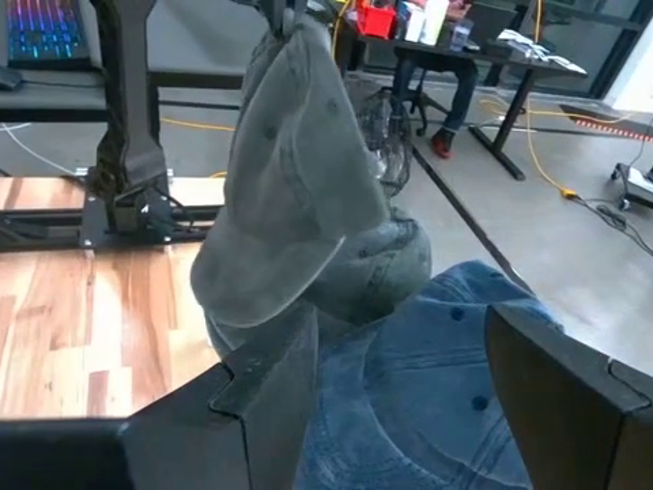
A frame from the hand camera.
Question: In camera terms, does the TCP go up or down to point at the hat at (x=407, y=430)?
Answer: The answer is down.

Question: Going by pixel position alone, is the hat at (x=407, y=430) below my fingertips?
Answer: Yes.

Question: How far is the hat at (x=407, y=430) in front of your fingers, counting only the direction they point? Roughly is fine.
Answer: 5 inches or so.

